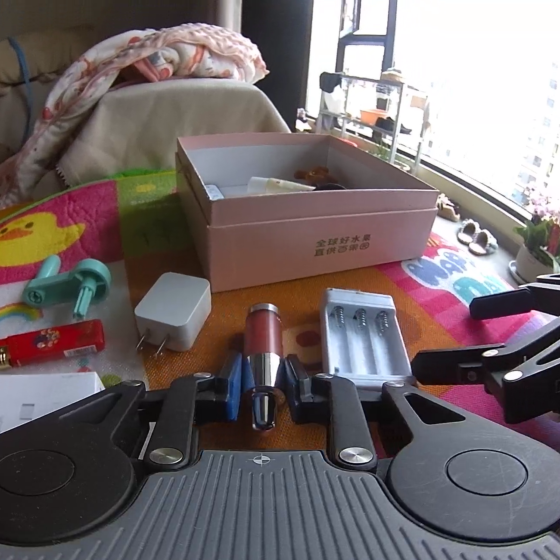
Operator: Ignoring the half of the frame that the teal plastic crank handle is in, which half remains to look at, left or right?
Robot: right
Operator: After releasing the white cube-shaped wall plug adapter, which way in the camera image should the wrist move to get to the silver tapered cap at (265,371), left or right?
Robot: right
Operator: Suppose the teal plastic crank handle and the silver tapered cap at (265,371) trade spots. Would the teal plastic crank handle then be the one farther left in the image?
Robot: no
